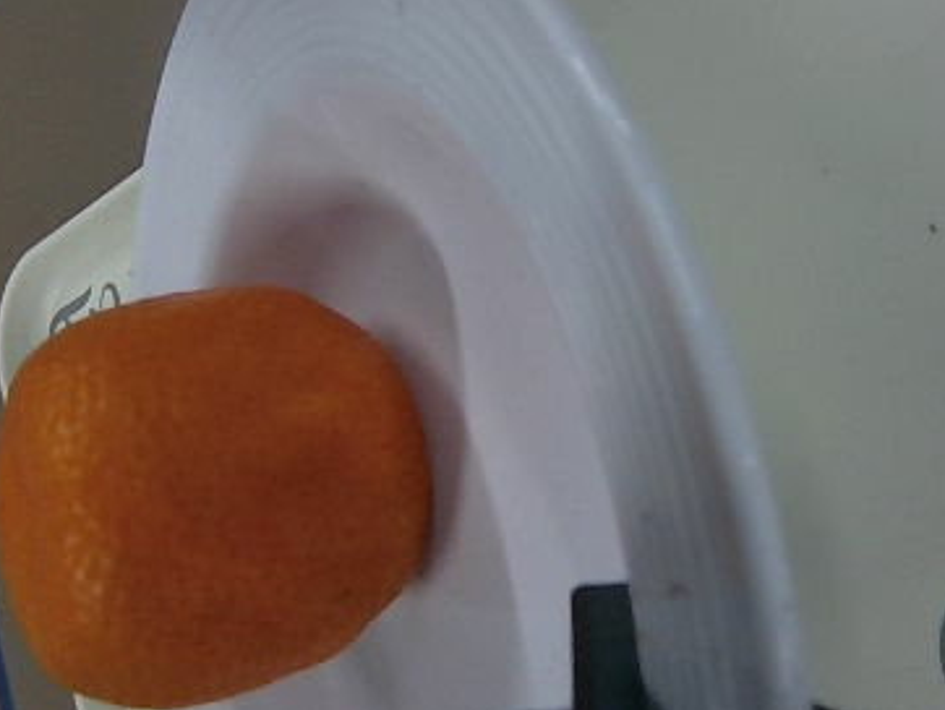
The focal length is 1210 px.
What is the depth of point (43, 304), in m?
0.38
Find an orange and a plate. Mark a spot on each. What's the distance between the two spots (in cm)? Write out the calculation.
Orange: at (215, 484), depth ≈ 19.5 cm
Plate: at (387, 134), depth ≈ 18.5 cm
Gap across the image ≈ 6.3 cm
Depth gap = 19.5 - 18.5 = 1.0 cm
Total distance = √(gap across the image² + depth gap²) = √(6.3² + 1.0²) = 6.4 cm
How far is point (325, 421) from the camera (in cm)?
20.8
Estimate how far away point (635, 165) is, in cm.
12.1
